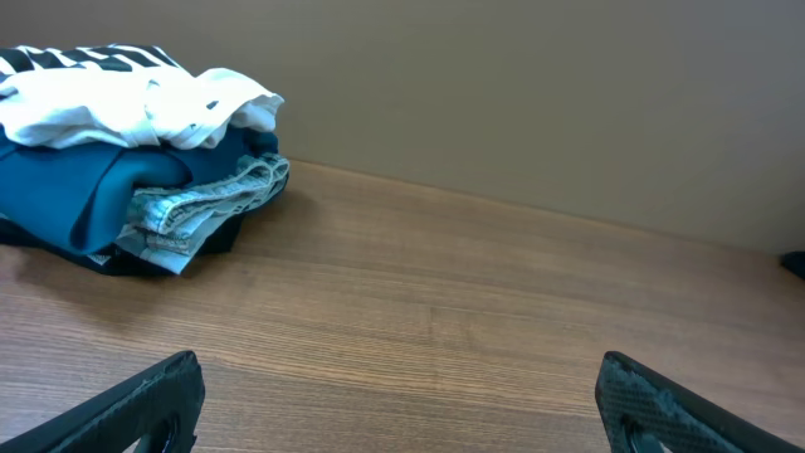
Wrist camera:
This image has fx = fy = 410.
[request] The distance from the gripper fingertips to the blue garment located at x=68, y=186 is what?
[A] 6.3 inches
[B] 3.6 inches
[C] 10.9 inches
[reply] C
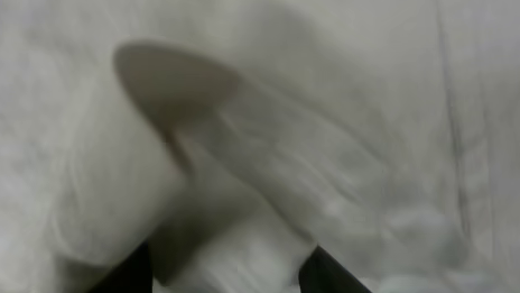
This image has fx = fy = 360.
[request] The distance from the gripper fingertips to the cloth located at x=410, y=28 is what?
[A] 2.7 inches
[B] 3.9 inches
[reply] A
